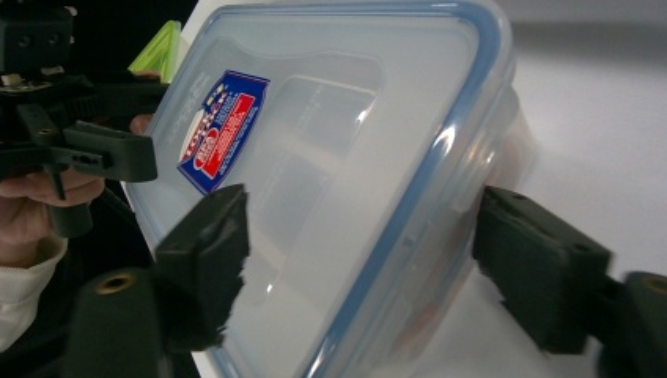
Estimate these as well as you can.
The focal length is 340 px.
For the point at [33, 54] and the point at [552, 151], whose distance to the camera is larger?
the point at [33, 54]
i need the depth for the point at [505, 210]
0.082 m
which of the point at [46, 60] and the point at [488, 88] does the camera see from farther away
the point at [46, 60]
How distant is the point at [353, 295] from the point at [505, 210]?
0.042 m
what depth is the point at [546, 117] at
0.130 m
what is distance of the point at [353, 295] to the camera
0.078 m
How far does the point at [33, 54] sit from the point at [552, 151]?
0.275 m
